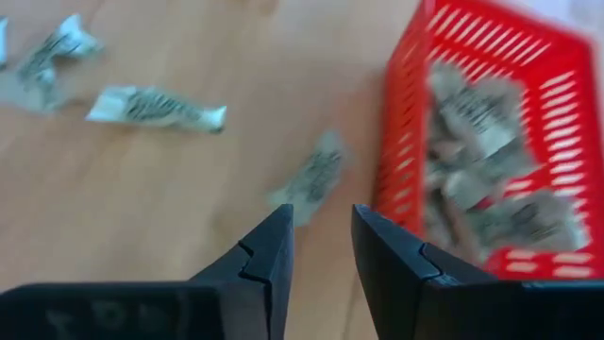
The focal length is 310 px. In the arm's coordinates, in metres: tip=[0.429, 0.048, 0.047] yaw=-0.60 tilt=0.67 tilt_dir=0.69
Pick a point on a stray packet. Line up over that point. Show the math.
Stray packet: pixel (310, 179)
Going straight down, the gripper lands at: (298, 232)
Offset right in the picture ≈ 0.005 m
Offset up in the picture ≈ 0.026 m
Picture right, in the arm's axes = (cos(yaw), sin(yaw)) = (cos(-0.60), sin(-0.60)) = (0.825, -0.565)
Picture up, in the arm's axes = (-sin(yaw), cos(yaw)) = (0.565, 0.825)
Move = offset right × picture right + offset up × picture up = 0.005 × (0.825, -0.565) + 0.026 × (0.565, 0.825) = (0.019, 0.019) m
Goal = tip + move = (0.429, 0.048) + (0.019, 0.019) = (0.448, 0.067) m
Length of the move = √(0.019² + 0.019²) = 0.027 m
Lined up before moving (within 0.02 m)? 0.027 ≥ 0.02, so no
